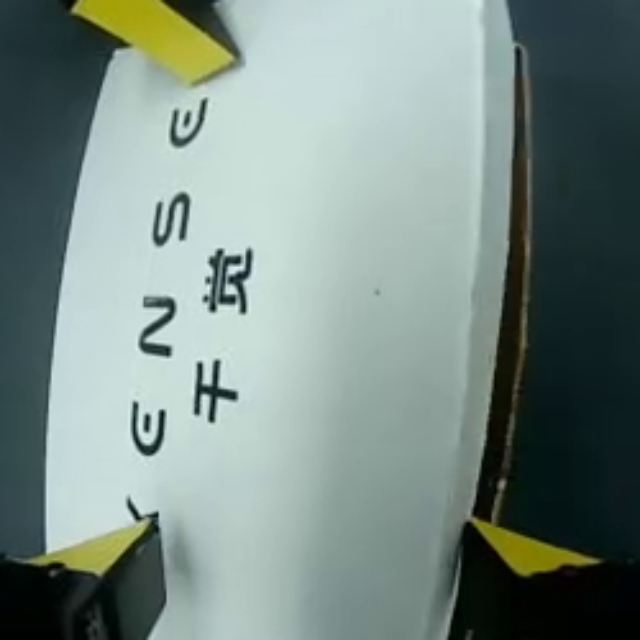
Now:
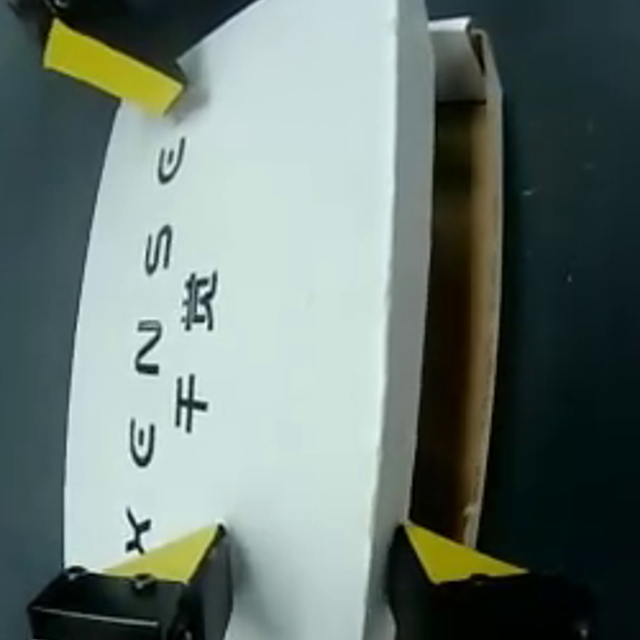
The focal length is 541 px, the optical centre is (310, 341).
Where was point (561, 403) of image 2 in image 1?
[552, 382]
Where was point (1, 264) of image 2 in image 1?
out of view
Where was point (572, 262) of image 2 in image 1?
[566, 261]
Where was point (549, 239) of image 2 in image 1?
[546, 238]
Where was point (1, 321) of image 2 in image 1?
out of view
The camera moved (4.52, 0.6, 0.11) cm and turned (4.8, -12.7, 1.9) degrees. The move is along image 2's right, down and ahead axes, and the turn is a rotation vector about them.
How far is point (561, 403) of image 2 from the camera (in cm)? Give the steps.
Same point in image 1: (552, 382)
Lens distortion: too large to triangulate
Estimated depth ≈ 14.7 cm
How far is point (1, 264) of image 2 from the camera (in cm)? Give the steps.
Same point in image 1: out of view, so can't triangulate
Estimated depth ≈ 31.1 cm
